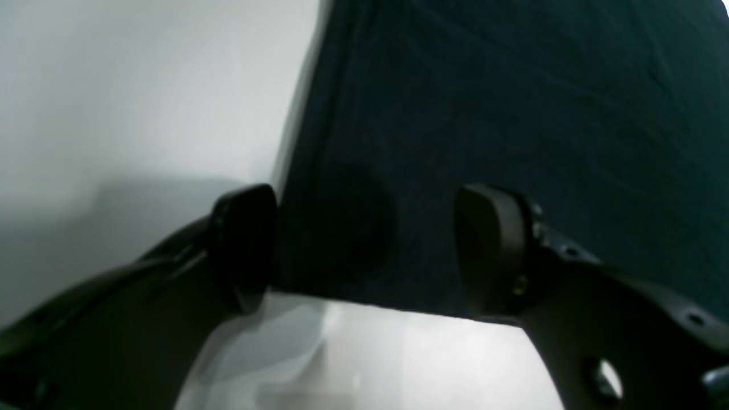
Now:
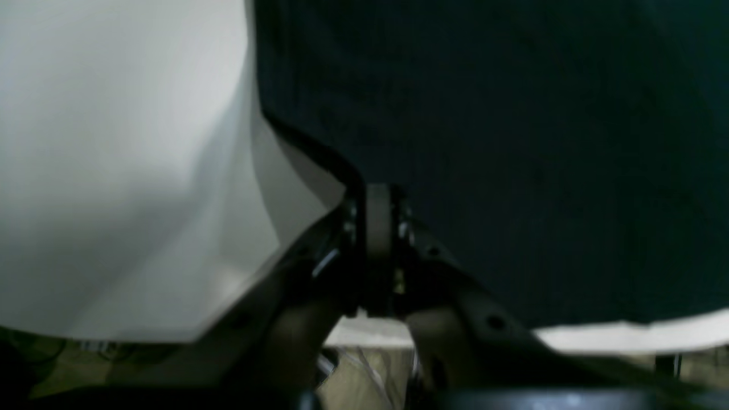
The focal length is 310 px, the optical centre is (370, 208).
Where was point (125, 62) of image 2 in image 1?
[123, 60]
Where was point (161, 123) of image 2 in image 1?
[153, 162]
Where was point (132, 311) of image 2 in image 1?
out of view
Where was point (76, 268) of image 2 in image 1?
out of view
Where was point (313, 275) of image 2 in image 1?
on the gripper
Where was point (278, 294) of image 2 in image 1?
on the gripper
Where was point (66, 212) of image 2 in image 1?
out of view
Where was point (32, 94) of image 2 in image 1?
out of view
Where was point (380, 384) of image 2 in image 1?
out of view
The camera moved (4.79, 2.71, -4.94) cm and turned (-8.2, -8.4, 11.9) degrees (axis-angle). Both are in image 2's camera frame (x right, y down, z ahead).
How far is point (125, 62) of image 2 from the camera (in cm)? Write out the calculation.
Same point in image 1: (123, 60)
Lens distortion: small
With the camera's turn undone = (123, 60) rotated by (8.2, 8.4, -11.9) degrees = (149, 71)
Shift in x = 149 - 125 = 24 px
Pixels from centre = 149 - 370 = -221 px
Depth = (focal length * move right - pixels from centre * move ahead) / shift = (310 * 4.79 - (-221) * (-4.94)) / 24 = (1484.9 - 1091.74) / 24 = 393.16 / 24 = 16.4 cm
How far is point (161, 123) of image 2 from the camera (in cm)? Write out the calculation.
Same point in image 1: (153, 162)
Lens distortion: small
With the camera's turn undone = (153, 162) rotated by (8.2, 8.4, -11.9) degrees = (202, 161)
Shift in x = 202 - 161 = 41 px
Pixels from centre = 202 - 370 = -168 px
Depth = (focal length * move right - pixels from centre * move ahead) / shift = (310 * 4.79 - (-168) * (-4.94)) / 41 = (1484.9 - 829.92) / 41 = 654.98 / 41 = 16.0 cm
